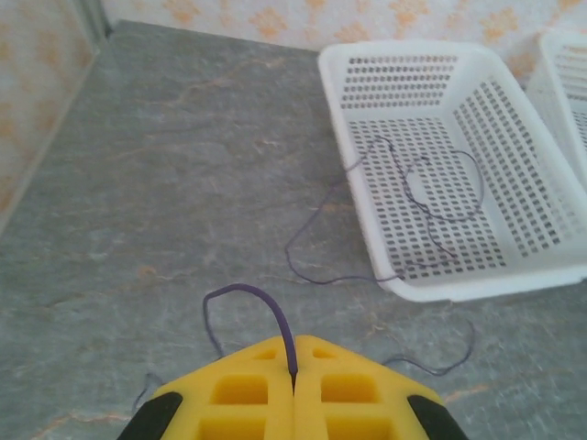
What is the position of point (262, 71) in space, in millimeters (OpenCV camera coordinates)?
(-43, -244, 584)

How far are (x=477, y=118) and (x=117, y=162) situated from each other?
0.508 meters

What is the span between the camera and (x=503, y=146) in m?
0.482

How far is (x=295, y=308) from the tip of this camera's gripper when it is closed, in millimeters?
326

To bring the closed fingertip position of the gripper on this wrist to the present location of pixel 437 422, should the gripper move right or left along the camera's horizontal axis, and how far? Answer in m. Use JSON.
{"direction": "right", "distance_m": 0.022}

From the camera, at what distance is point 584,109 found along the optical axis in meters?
0.613

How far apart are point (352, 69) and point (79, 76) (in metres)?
0.452

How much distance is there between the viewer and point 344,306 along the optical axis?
1.380 feet

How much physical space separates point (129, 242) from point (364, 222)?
0.275 m

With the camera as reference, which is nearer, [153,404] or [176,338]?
[153,404]

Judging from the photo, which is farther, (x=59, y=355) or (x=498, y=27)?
(x=498, y=27)

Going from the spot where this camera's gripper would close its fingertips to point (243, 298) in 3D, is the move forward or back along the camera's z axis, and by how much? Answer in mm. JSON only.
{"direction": "forward", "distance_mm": 318}

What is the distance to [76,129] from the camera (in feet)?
1.618

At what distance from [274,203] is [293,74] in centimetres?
24.5

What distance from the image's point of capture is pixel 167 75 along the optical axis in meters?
0.558

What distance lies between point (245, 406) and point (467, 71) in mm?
589

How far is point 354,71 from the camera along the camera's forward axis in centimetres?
49.9

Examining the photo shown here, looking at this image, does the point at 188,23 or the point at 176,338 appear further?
the point at 188,23

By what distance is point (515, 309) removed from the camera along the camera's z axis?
441 mm

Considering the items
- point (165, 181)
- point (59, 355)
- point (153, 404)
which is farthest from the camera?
point (165, 181)

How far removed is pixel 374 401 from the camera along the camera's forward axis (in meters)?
0.067

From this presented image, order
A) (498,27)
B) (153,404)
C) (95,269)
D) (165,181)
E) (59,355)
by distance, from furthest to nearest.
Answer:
(498,27) > (165,181) > (95,269) > (59,355) > (153,404)

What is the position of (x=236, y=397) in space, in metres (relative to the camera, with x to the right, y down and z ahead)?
(-0.011, 0.036, 0.074)

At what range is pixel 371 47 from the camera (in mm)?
480

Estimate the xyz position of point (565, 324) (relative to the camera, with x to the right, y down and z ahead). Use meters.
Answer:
(0.340, 0.128, 0.439)

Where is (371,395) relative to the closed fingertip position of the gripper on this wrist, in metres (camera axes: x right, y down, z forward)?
(0.015, -0.001, -0.024)

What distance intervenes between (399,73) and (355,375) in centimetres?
52.5
